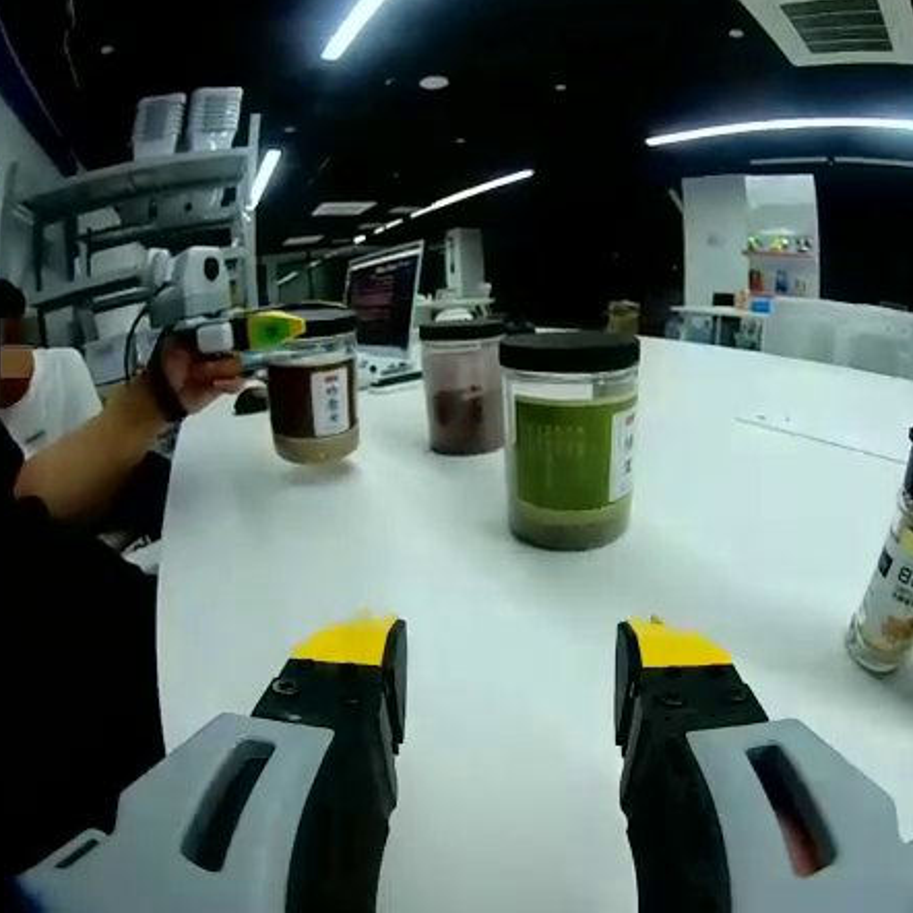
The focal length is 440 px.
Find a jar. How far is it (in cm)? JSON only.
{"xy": [571, 385], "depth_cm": 22.3}
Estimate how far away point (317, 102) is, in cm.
257.0
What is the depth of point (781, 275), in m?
3.207
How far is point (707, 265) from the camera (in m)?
4.918
